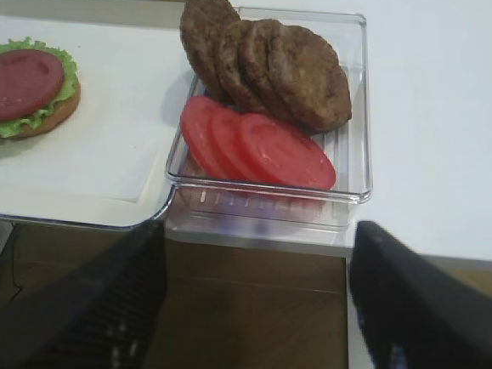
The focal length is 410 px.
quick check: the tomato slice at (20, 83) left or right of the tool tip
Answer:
Left.
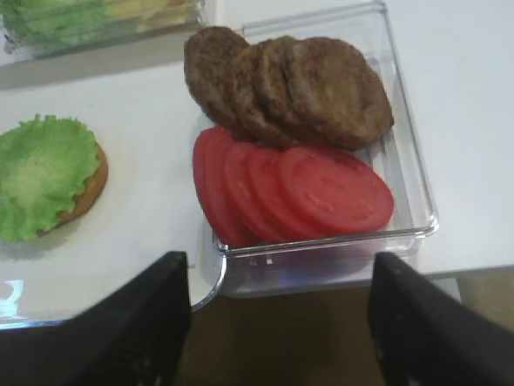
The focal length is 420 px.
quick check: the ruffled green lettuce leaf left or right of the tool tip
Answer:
Left.
